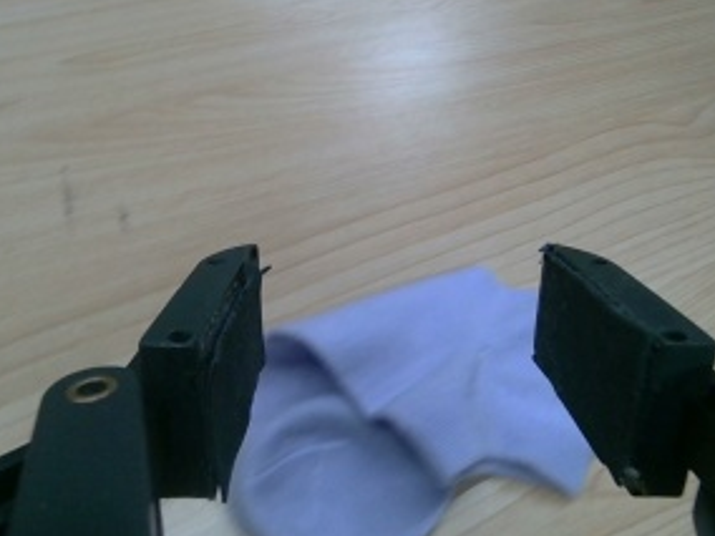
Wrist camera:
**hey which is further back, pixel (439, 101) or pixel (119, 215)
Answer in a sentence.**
Pixel (439, 101) sits farther back.

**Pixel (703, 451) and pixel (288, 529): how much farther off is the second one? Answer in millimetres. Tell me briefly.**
By about 92 millimetres.

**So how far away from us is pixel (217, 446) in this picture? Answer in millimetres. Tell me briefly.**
Around 75 millimetres.

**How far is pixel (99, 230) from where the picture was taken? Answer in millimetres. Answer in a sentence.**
It's roughly 223 millimetres from the lens.

